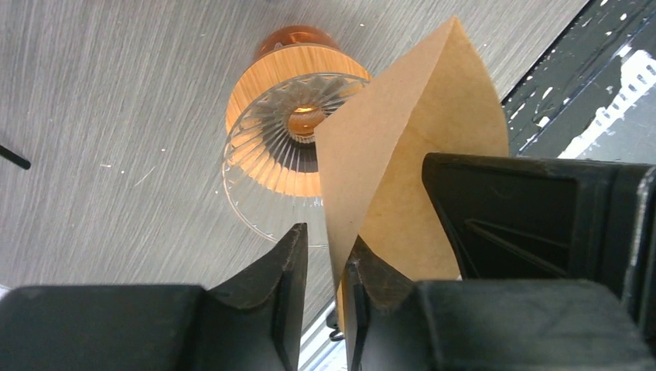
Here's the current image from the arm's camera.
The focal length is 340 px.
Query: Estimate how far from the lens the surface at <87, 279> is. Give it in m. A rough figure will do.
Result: The range from the camera to the surface at <87, 279> is 0.45 meters.
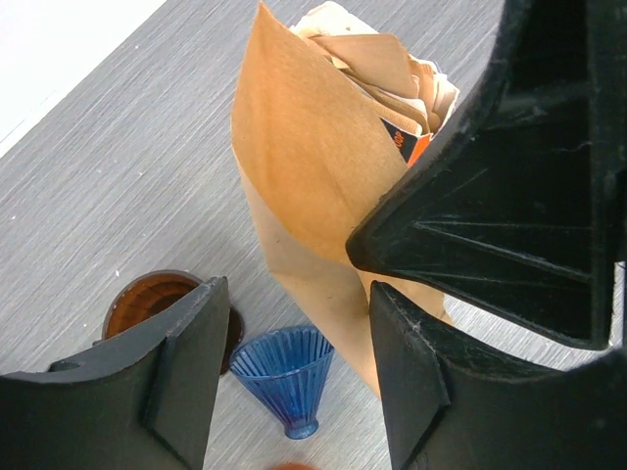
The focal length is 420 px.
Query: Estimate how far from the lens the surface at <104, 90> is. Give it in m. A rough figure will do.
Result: The range from the camera to the surface at <104, 90> is 0.49 meters.
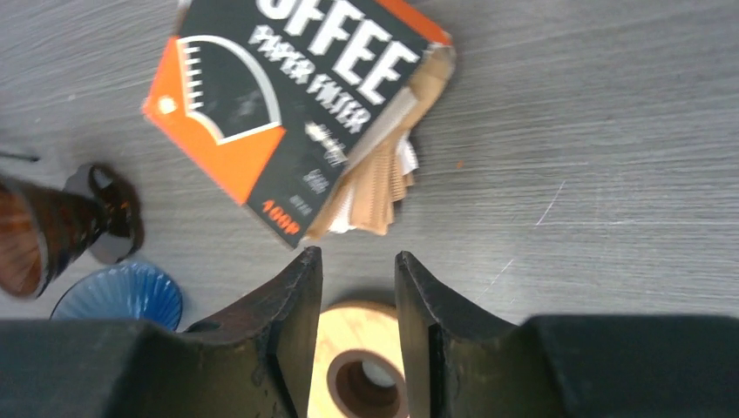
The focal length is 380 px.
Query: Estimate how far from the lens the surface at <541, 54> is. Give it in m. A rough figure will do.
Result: The range from the camera to the surface at <541, 54> is 0.19 meters.
